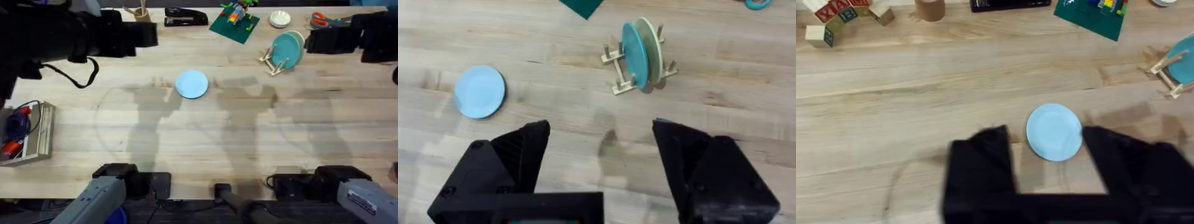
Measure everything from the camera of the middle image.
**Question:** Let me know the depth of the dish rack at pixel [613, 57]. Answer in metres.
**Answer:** 0.448 metres, roughly.

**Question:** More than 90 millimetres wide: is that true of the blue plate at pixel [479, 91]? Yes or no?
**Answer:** Yes

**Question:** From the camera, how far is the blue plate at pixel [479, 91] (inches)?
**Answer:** About 19.1 inches from the camera.

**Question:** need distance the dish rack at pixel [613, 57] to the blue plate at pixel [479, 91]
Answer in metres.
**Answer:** My estimate is 0.293 metres.

